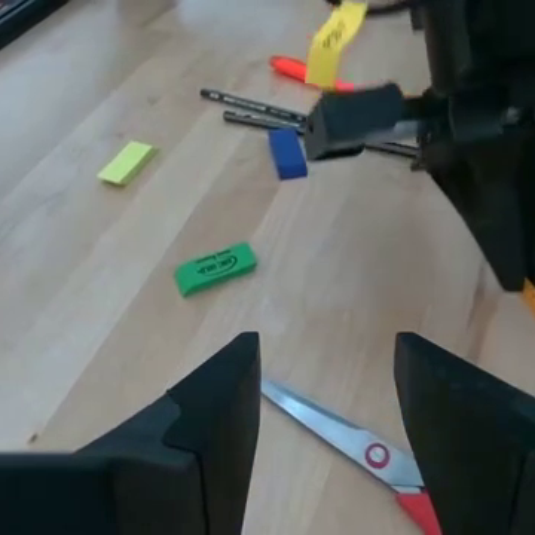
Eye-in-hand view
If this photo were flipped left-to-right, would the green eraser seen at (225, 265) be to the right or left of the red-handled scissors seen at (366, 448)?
right
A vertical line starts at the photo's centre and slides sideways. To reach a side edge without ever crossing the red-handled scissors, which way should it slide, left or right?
left
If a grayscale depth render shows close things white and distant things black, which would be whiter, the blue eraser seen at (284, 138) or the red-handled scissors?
the red-handled scissors
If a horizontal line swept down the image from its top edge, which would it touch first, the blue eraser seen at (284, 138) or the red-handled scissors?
the blue eraser
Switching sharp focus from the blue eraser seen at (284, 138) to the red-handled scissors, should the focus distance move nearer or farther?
nearer
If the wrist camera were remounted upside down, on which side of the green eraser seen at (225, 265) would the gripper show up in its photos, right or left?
left
